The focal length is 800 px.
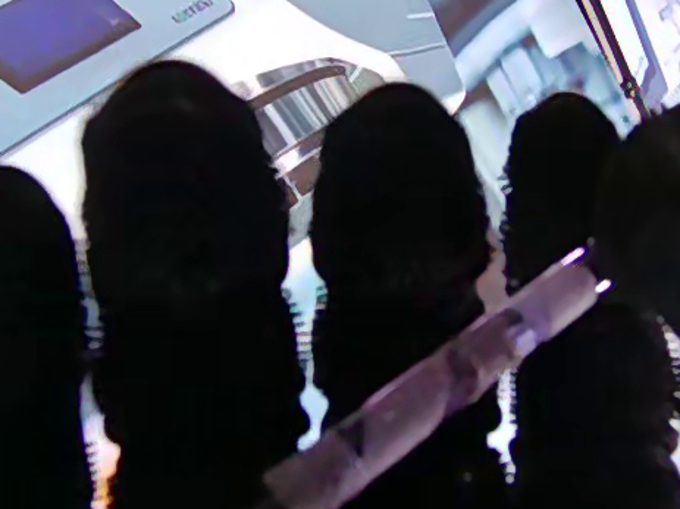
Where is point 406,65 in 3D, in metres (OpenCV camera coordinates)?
(0.080, -0.225, 0.936)

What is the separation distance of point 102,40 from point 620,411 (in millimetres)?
619

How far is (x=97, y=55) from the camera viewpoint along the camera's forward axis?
0.643 meters

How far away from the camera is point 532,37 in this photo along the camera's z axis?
1181 millimetres

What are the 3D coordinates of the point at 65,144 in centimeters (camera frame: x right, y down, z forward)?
(-20.1, -8.2, 60.6)

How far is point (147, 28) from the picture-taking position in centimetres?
68.5

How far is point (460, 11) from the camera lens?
106.0 cm

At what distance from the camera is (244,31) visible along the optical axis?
761 mm

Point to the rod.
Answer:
(409, 423)

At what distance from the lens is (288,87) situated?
0.784 meters

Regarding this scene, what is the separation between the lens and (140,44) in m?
0.675

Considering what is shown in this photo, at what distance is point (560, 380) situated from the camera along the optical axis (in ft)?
0.366
